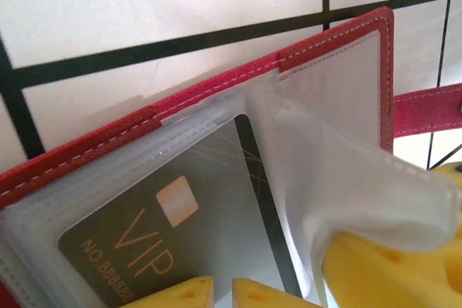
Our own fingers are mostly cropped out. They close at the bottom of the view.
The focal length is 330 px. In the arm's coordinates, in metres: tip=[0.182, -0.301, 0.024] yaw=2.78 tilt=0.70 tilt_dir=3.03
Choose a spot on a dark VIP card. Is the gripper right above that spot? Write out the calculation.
Dark VIP card: pixel (179, 230)
Spot straight below the gripper: (205, 279)
Offset right in the picture ≈ -0.008 m
Offset up in the picture ≈ 0.018 m
Picture right, in the arm's axes = (cos(yaw), sin(yaw)) = (cos(2.78), sin(2.78)) = (-0.935, 0.354)
Picture up, in the arm's axes = (-sin(yaw), cos(yaw)) = (-0.354, -0.935)
Move = offset right × picture right + offset up × picture up = -0.008 × (-0.935, 0.354) + 0.018 × (-0.354, -0.935) = (0.001, -0.020) m
New position = tip + move = (0.182, -0.301) + (0.001, -0.020) = (0.183, -0.321) m
Distance to move = √(0.001² + (-0.020)²) = 0.02002 m
Lined up (within 0.02 m)? 0.02002 ≥ 0.02, so no
